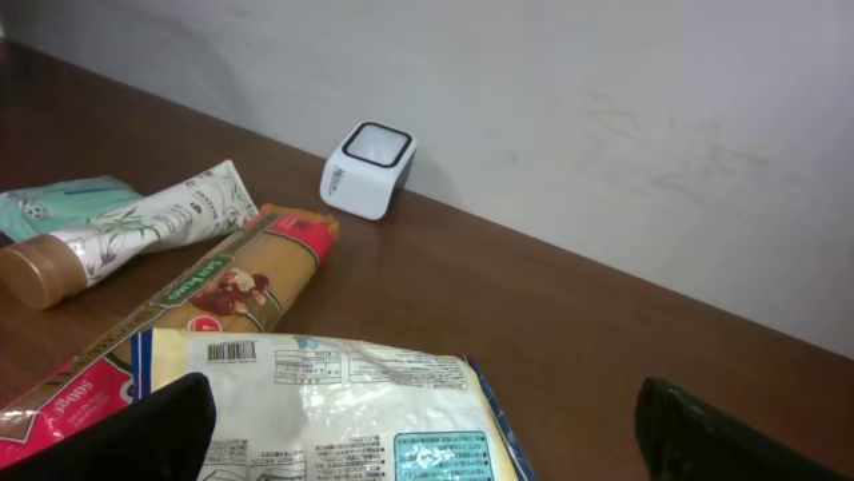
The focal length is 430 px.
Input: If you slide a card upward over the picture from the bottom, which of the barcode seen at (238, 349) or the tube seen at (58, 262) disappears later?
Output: The tube
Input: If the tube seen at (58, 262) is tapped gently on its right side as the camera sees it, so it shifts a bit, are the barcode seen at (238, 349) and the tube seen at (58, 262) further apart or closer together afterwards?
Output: Further apart
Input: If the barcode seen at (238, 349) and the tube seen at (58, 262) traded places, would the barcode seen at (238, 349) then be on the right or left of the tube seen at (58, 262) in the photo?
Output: Left
